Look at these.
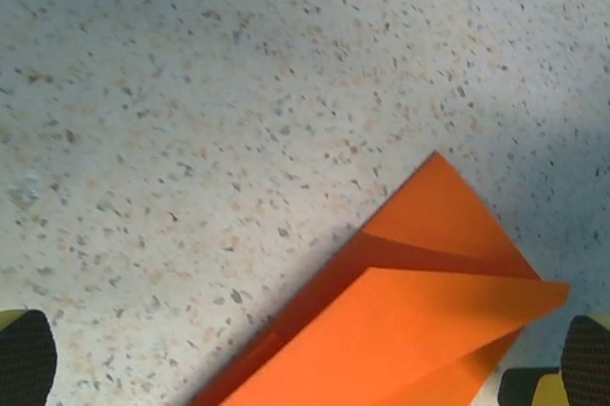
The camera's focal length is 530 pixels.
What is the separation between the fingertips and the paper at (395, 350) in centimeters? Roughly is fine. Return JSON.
{"result_cm": 11}
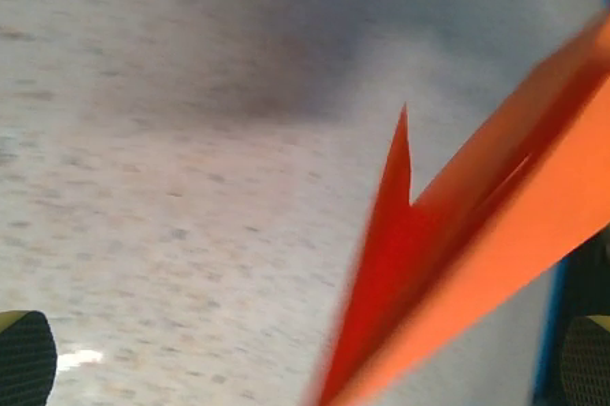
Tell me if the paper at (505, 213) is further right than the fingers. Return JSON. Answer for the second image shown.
{"result": true}
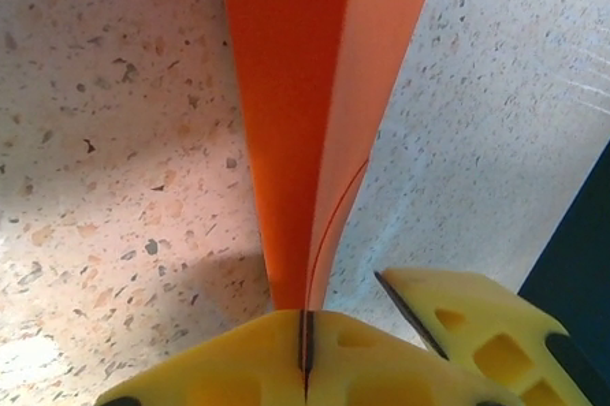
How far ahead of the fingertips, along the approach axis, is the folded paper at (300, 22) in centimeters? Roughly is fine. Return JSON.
{"result_cm": 3}
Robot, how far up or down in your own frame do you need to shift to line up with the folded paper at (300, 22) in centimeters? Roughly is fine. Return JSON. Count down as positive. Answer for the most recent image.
{"down_cm": -5}
